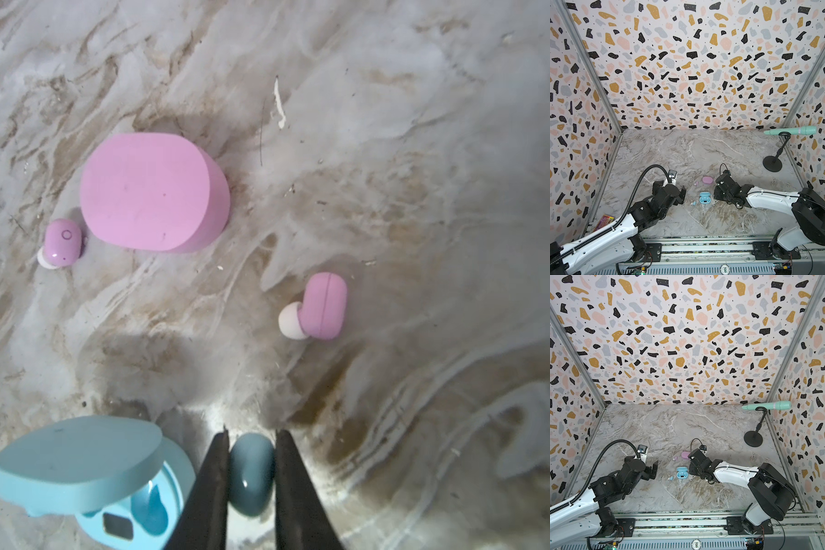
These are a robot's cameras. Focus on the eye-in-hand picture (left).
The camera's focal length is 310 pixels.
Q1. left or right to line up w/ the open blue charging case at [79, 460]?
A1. left

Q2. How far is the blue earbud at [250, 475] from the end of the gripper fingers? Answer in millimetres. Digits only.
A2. 10

